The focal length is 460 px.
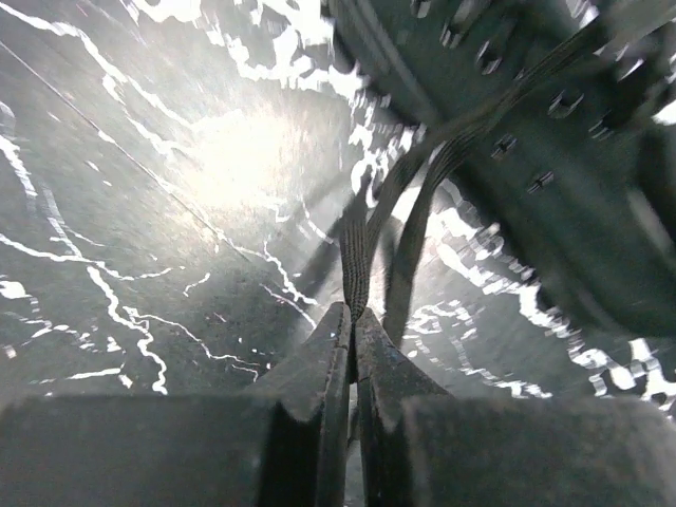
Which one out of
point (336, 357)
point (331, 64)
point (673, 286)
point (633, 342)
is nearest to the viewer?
point (336, 357)

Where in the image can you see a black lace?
[355, 254]

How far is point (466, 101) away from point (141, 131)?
130 millimetres

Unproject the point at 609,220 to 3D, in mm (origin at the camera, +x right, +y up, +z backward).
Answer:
(106, 13, -172)

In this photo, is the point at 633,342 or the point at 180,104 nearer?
the point at 180,104

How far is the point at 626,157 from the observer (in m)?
0.163

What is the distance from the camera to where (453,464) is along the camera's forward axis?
3.0 centimetres

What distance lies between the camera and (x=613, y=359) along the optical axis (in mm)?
235

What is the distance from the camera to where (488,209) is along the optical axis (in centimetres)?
21.9

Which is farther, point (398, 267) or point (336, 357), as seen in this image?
point (398, 267)

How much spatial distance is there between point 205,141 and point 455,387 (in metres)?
0.159

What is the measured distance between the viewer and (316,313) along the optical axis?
203 millimetres

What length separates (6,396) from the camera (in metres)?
0.179

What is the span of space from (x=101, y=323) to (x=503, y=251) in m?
0.181

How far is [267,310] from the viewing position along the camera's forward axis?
0.199m

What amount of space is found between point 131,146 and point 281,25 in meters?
0.082

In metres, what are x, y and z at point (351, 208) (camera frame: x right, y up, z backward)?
(0.006, 0.020, -0.206)

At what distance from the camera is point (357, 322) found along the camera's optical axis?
128mm
